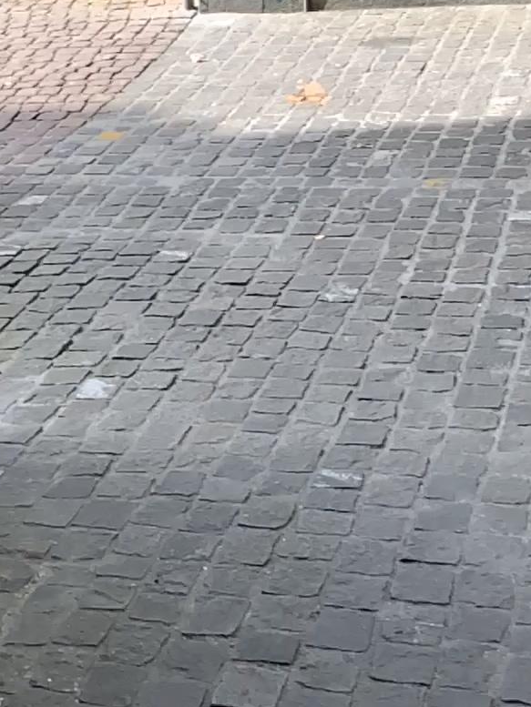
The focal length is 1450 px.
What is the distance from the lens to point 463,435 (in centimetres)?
319

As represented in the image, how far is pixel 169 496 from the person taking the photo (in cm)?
302

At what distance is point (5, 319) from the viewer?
13.0ft

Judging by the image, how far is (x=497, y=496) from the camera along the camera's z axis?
2952 mm

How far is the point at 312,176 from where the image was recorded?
4886mm

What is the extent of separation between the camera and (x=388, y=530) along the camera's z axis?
286 cm

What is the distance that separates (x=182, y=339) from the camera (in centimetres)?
374

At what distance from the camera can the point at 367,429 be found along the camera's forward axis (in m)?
3.25

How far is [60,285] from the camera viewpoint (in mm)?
4157
